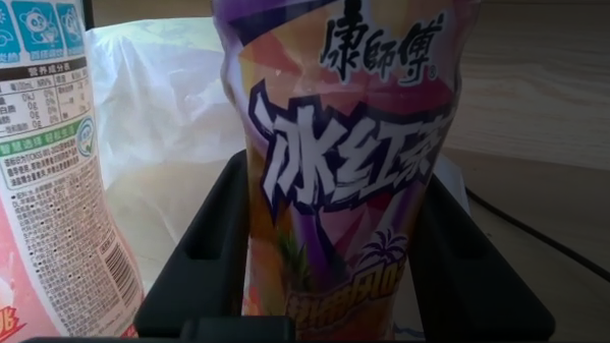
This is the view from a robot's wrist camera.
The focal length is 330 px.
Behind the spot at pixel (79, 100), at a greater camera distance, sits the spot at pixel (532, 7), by 22.8 cm.
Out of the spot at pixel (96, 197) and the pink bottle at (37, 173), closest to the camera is the pink bottle at (37, 173).
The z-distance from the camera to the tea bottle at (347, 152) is 7.0 cm.
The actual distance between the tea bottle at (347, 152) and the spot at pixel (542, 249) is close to 24.4 cm.
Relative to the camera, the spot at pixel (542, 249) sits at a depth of 24.2 cm.
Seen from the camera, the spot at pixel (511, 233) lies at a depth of 25.7 cm.
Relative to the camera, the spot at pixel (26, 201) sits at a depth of 8.8 cm.
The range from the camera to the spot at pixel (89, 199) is 10.8 cm.
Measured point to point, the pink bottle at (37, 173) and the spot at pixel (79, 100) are 2.4 cm apart.
